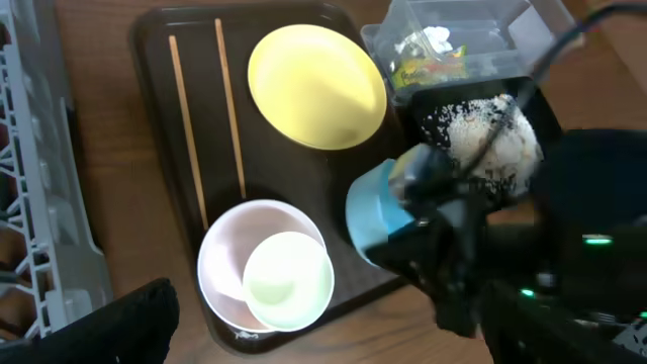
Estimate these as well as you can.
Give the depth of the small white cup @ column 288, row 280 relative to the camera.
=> 26.6 centimeters
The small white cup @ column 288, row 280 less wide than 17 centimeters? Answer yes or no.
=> yes
